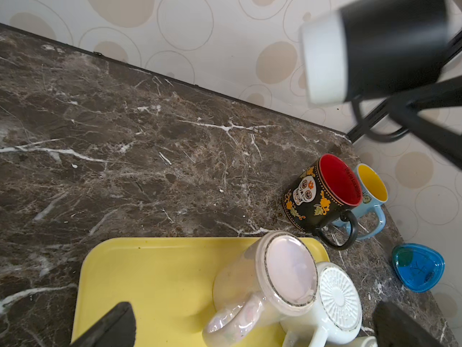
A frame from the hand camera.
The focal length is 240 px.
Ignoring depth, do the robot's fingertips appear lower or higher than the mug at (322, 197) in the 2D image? lower
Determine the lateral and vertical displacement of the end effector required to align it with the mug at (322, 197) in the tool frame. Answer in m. 0.117 meters to the right, then 0.119 meters down
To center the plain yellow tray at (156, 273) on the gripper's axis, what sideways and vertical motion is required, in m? 0.118 meters to the left, then 0.139 meters down
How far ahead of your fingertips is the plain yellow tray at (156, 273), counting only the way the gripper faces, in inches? 6.1 inches
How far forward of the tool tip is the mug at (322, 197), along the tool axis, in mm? 292 millimeters
